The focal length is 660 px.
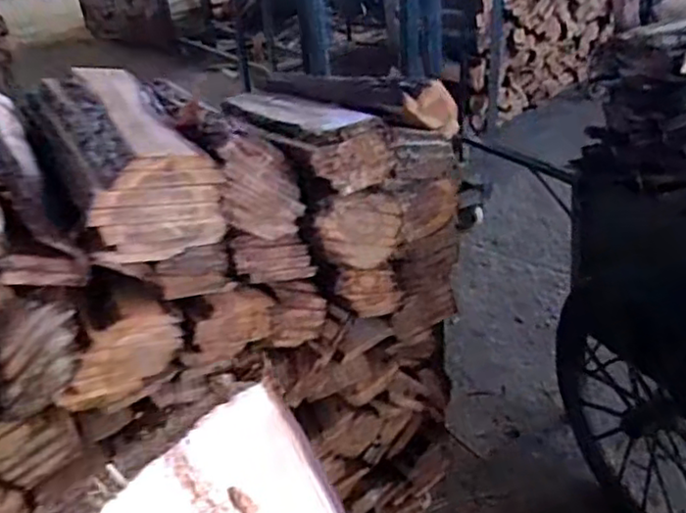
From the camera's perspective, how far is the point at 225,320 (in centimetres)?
93.9

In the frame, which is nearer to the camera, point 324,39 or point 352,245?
point 352,245

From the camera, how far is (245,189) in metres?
0.89

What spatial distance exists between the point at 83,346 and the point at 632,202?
1.33 m

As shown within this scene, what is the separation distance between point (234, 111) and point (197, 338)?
48.5 cm

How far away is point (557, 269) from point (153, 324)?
2248 mm

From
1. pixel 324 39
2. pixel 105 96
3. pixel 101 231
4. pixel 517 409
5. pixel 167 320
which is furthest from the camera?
pixel 517 409

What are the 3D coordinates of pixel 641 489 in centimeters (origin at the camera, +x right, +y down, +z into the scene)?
(74.1, 57.8, 164.9)

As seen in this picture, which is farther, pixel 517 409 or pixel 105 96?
pixel 517 409

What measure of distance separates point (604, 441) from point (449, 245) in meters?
0.94

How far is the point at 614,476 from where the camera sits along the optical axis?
1.75m

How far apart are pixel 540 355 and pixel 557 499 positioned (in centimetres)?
68.9

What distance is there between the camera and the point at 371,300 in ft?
3.58

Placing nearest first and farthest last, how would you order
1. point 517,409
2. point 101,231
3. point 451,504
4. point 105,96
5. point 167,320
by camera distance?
point 101,231, point 167,320, point 105,96, point 451,504, point 517,409

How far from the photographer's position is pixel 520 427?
2.05 meters

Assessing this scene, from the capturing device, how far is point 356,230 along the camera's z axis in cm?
101.2

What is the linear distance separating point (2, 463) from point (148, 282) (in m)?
0.29

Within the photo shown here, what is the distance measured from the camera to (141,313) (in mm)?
863

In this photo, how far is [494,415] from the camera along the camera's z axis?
2.10 metres

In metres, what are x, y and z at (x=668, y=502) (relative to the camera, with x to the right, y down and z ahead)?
(0.766, 0.580, 1.562)

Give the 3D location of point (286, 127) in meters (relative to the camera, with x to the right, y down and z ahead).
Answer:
(-0.086, -0.196, 1.011)

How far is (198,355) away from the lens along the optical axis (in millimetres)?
932

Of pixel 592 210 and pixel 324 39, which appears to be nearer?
pixel 324 39
